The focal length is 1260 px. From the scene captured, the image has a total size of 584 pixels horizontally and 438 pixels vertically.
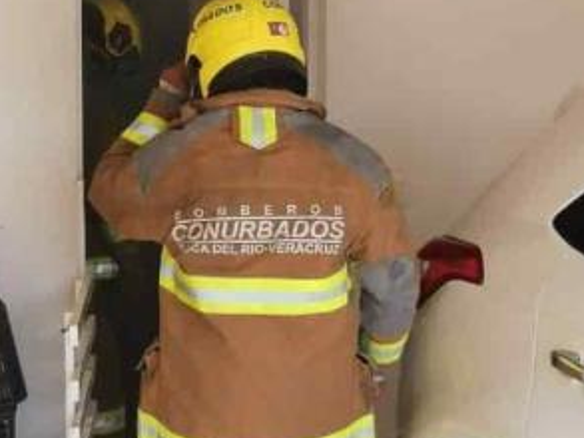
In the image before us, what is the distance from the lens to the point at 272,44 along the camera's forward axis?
2.68 meters

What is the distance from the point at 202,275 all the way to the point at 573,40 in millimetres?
2246

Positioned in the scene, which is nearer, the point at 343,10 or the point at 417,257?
the point at 417,257

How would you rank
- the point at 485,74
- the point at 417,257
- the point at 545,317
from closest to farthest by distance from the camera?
1. the point at 545,317
2. the point at 417,257
3. the point at 485,74

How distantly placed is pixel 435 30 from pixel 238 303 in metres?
1.83

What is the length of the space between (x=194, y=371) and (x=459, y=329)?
556 mm

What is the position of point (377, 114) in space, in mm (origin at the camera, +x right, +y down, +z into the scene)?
(274, -336, 4048)

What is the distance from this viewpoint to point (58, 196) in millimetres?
3573

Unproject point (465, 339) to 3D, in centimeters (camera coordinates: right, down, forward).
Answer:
(35, 24, 254)

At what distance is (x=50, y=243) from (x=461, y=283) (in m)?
1.43

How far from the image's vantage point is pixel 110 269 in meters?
3.33

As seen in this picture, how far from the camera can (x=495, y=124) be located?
13.9 feet

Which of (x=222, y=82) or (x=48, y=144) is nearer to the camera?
(x=222, y=82)

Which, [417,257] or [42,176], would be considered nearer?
[417,257]

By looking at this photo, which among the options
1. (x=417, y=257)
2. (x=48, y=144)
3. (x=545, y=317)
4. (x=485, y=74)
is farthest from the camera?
(x=485, y=74)

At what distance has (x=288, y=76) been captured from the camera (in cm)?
272

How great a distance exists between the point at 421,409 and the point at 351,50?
1587mm

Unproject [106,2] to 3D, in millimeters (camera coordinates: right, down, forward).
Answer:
(-648, -755, 4372)

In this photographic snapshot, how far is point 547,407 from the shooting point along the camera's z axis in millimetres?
2284

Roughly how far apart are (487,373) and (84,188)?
1.88 metres

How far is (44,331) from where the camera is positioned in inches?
142

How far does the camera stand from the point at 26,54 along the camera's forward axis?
11.4ft

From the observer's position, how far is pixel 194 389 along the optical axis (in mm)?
2621
